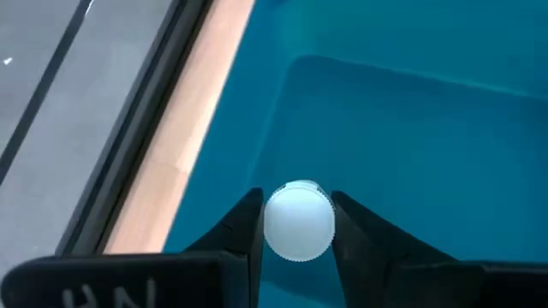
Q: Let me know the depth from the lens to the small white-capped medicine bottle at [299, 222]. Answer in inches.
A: Approximately 3.5 in
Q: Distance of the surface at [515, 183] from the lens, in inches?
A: Approximately 6.7 in
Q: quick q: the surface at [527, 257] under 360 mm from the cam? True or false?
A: True
